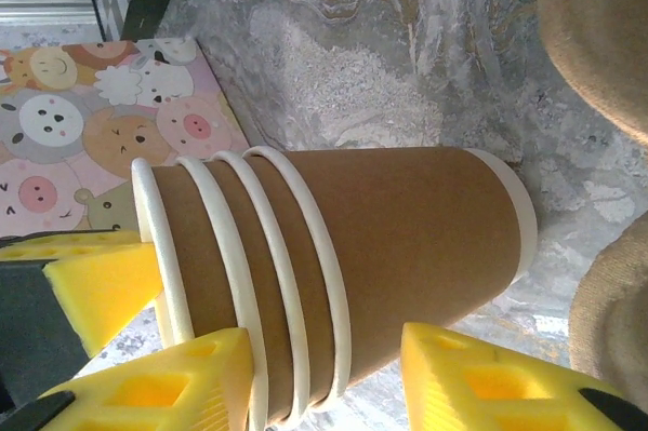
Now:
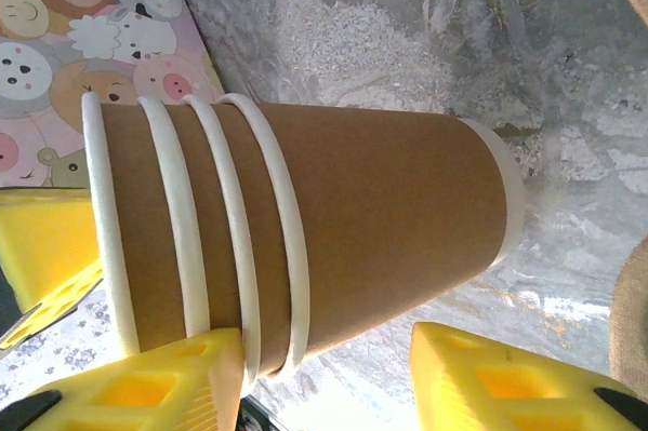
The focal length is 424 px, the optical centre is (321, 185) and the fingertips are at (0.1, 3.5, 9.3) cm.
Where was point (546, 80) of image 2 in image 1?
[523, 117]
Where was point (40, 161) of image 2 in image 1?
[77, 201]
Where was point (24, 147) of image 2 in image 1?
[62, 189]
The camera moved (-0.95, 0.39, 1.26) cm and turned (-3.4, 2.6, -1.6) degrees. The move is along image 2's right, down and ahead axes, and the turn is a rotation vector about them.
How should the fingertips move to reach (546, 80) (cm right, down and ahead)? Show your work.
Match in image 1: (523, 117)
Lens distortion: small
Corrected for the turn = (523, 117) rotated by (3.4, -2.6, 1.6) degrees = (504, 98)
Shift in x = 504 - 546 = -42 px
Pixels from centre = 504 - 321 = 183 px
Depth = (focal length × move right - pixels from centre × move ahead) / shift = (424 × (-0.95) - 183 × 1.26) / (-42) = (-402.8 - 230.58) / (-42) = -633.38 / (-42) = 15.1 cm
Right of the camera = (x - centre x) × depth / focal length = (546 - 321) × 15.1 / 424 = 8.0 cm
Down from the camera = (y - centre y) × depth / focal length = (80 - 185) × 15.1 / 424 = -3.7 cm
Offset = (right, down, depth) - fingertips = (8.0, -3.7, 15.1) - (0.1, 3.5, 9.3) = (7.9, -7.2, 5.8) cm
Between the fingers? no
